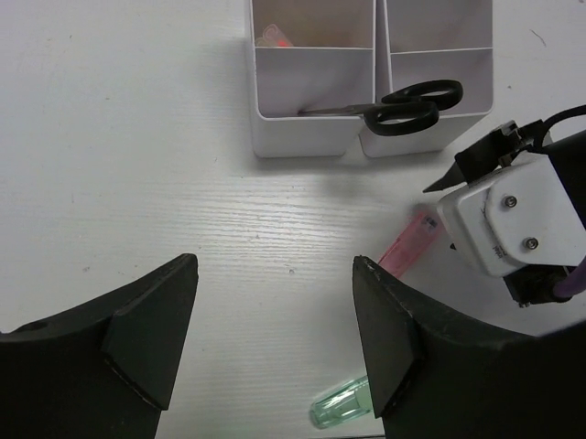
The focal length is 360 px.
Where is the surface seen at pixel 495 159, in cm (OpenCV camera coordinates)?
(13.2, -4.0, 22.4)

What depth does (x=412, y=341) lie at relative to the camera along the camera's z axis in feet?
0.26

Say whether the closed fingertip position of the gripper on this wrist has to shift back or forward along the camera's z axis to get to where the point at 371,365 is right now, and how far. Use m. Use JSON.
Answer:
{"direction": "back", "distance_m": 0.034}

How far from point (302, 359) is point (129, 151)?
0.24 meters

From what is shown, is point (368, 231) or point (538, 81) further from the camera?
point (538, 81)

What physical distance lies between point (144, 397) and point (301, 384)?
0.719 ft

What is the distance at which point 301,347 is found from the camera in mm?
299

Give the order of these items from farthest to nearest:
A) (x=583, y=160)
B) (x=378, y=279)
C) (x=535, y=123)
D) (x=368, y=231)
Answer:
(x=368, y=231) > (x=535, y=123) > (x=583, y=160) > (x=378, y=279)

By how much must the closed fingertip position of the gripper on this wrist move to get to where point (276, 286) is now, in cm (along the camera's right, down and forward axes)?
(-0.2, 3.8, 16.1)

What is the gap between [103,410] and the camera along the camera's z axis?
76 mm

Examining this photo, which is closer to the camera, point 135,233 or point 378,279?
point 378,279

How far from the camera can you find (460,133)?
33.0 centimetres

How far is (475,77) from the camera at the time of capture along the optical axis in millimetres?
311

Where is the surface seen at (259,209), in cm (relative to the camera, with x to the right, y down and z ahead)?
(-2.4, -1.2, 32.6)

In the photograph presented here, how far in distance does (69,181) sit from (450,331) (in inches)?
13.10

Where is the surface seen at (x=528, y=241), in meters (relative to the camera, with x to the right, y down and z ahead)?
(0.110, 0.009, 0.161)

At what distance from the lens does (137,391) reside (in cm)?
9.2

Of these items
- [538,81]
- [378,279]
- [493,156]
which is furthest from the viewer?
[538,81]

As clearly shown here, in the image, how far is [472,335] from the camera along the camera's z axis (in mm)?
68

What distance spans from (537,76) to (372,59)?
0.26m

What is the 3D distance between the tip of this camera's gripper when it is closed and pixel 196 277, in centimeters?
3.4

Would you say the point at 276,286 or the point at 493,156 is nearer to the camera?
the point at 493,156

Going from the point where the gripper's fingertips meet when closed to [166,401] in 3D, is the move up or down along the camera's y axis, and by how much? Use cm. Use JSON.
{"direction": "down", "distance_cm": 4.1}

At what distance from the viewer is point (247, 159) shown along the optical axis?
0.34m

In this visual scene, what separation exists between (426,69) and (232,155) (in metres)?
0.19

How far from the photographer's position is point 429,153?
14.34 inches

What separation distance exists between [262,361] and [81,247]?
0.586ft
